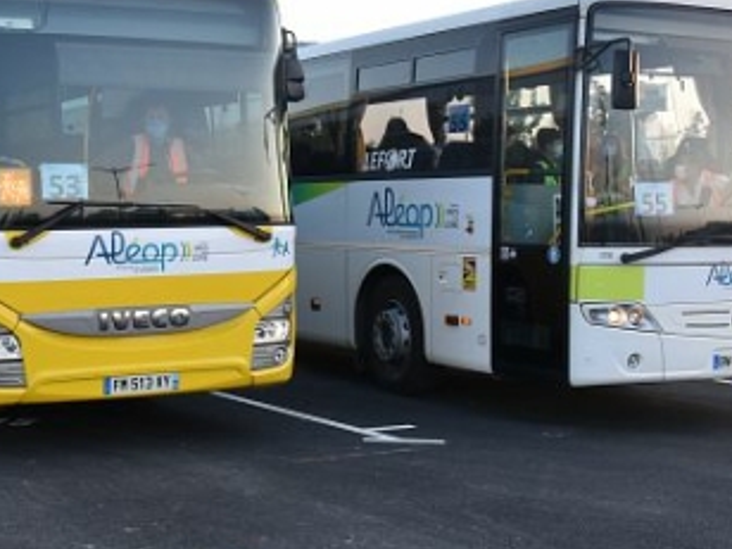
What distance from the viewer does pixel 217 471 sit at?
8903 mm

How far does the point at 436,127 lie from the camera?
1206cm

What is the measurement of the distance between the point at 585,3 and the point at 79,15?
3.68 metres

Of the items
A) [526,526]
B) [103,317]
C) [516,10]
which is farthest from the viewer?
[516,10]

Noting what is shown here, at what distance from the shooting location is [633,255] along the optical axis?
10261 mm

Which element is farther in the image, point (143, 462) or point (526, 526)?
point (143, 462)

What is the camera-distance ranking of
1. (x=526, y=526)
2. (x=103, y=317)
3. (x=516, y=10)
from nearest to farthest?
(x=526, y=526) → (x=103, y=317) → (x=516, y=10)

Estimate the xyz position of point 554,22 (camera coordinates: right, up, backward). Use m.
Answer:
(1.40, 1.88, -10.59)

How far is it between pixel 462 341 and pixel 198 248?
299cm

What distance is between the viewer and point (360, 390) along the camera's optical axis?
12818 millimetres

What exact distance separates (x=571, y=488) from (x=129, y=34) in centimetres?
413

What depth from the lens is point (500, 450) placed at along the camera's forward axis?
9.78m

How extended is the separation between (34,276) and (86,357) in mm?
651

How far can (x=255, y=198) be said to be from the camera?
32.0ft

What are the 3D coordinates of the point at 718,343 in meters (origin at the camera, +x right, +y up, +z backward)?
(2.62, -0.52, -10.58)

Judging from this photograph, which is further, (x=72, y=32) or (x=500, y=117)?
(x=500, y=117)

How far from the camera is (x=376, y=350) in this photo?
508 inches

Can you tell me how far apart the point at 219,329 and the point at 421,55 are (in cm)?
387

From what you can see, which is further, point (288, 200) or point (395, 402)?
point (395, 402)

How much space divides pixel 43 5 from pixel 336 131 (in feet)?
16.2

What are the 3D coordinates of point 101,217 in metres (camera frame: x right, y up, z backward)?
(-1.74, 0.38, -9.04)

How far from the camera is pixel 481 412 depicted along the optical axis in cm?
1158

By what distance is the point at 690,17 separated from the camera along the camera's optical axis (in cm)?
1055
